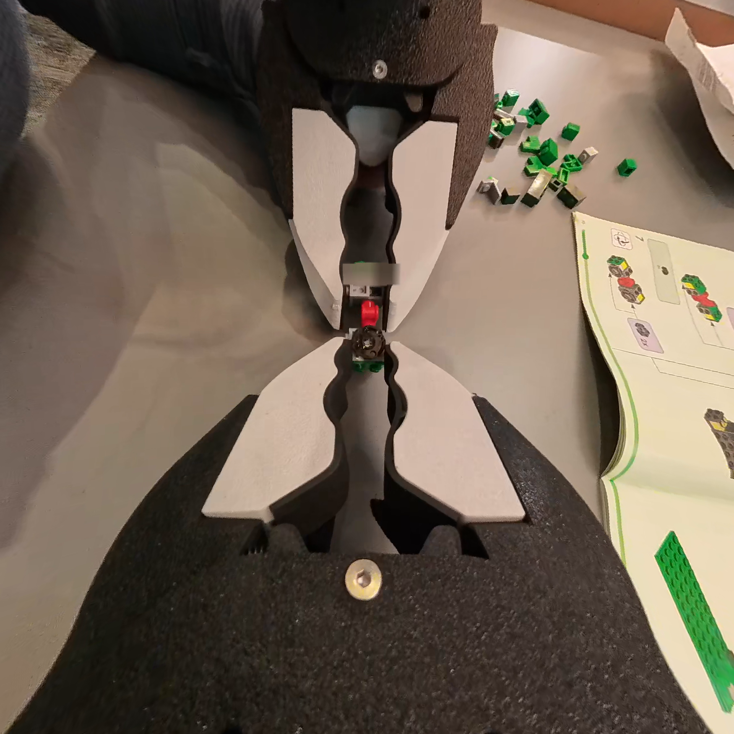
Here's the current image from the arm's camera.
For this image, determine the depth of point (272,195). Close to 7.8 in.
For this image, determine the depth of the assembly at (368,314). Close to 5.8 in.
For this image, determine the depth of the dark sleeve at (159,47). Close to 7.8 in.
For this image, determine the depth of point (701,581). Close to 6.0 in.
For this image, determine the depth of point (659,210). Close to 9.7 in.
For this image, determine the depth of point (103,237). Close to 6.8 in.
